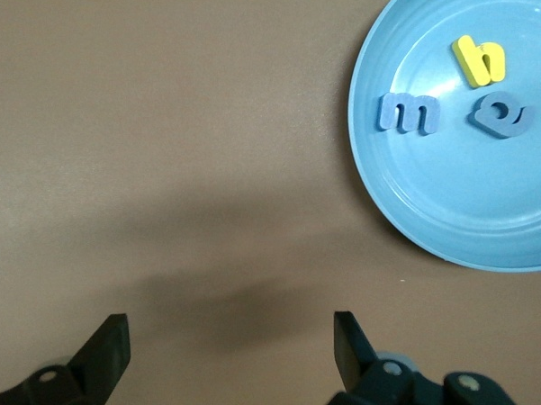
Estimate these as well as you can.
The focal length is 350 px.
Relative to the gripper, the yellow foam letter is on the right.
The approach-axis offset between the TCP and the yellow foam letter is 2.6 inches.
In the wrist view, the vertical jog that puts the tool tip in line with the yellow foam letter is 5.2 inches up.
